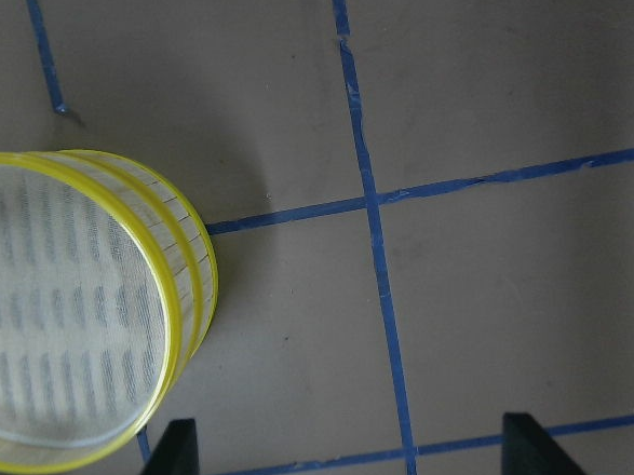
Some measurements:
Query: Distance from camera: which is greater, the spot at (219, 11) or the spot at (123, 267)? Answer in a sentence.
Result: Seen from the camera, of the spot at (219, 11) and the spot at (123, 267) the further one is the spot at (219, 11).
